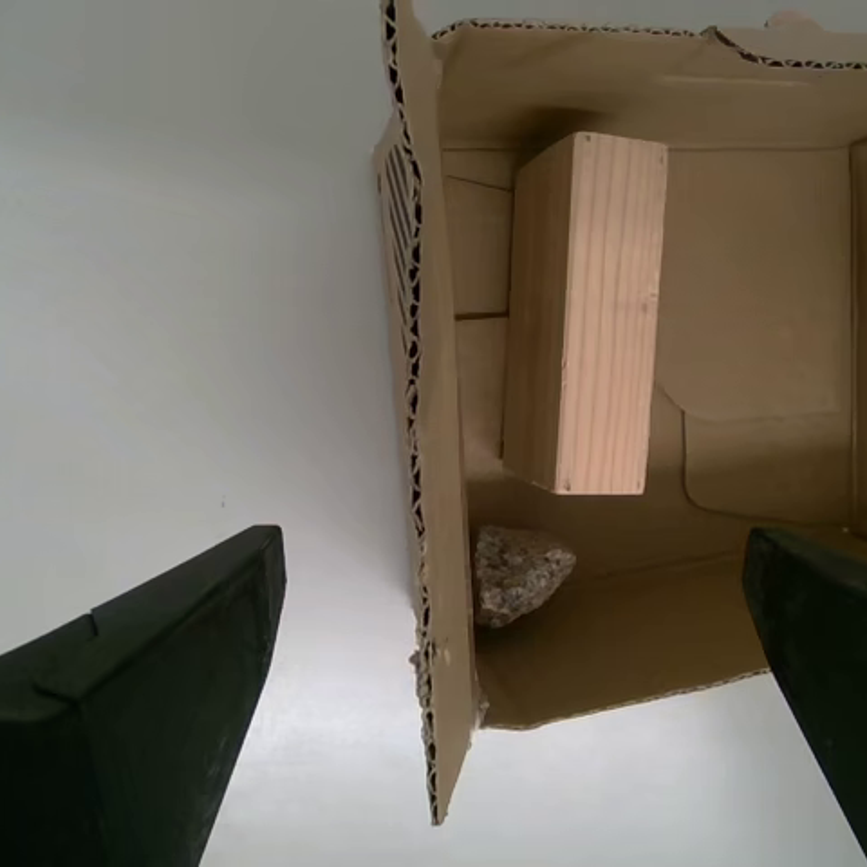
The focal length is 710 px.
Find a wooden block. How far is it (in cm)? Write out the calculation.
Position in the image: (589, 197)
Edges: (572, 491), (593, 134)
Size in pixels = √((593 − 572)² + (491 − 134)²) = 358 px
Actual size ≈ 12.2 cm
Depth = focal length × actual size / size in pixels = 710 × 12.2 / 358 = 24.2 cm
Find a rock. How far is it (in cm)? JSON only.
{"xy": [522, 564], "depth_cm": 27.0}
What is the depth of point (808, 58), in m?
0.194
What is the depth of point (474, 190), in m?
0.297
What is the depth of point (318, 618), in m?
0.307
